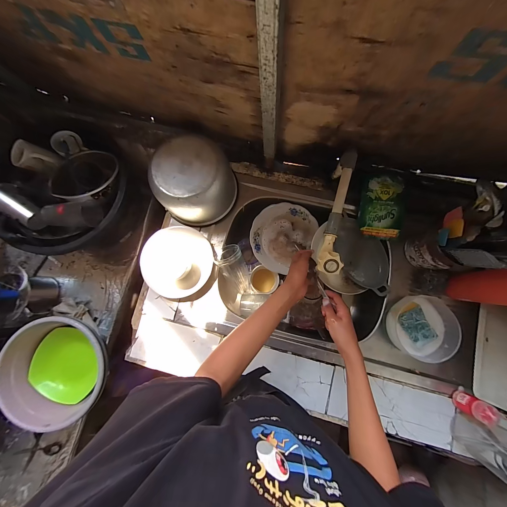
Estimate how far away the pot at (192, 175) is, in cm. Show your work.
Edges: (192, 135), (192, 226)
True size ≈ 24.5 cm
Size in the image = 226 − 135 = 91 px
Focal length ≈ 220 px
Distance from the camera = focal length × true size ÷ size in the image = 220 × 24.5 ÷ 91 = 59.2 cm
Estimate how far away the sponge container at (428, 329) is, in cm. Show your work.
Edges: (385, 329), (461, 330)
True size ≈ 18.7 cm
Size in the image = √((461 − 385)² + (330 − 329)²) = 76 px
Distance from the camera = focal length × true size ÷ size in the image = 220 × 18.7 ÷ 76 = 54.1 cm
